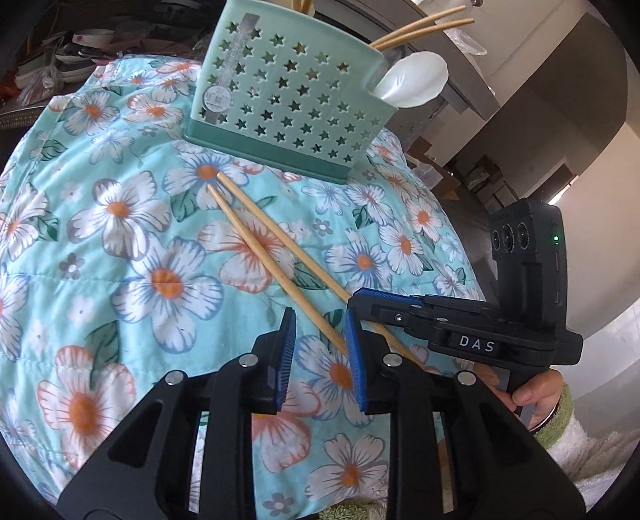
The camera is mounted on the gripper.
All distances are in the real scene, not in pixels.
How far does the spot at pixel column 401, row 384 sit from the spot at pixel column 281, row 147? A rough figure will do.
~21cm
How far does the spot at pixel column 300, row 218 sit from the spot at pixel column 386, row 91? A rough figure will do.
~15cm
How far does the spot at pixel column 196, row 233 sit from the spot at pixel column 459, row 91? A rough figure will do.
~60cm
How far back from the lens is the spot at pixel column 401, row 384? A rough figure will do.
~6cm
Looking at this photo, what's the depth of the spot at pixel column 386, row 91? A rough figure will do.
~19cm
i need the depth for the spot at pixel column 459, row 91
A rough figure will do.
~41cm
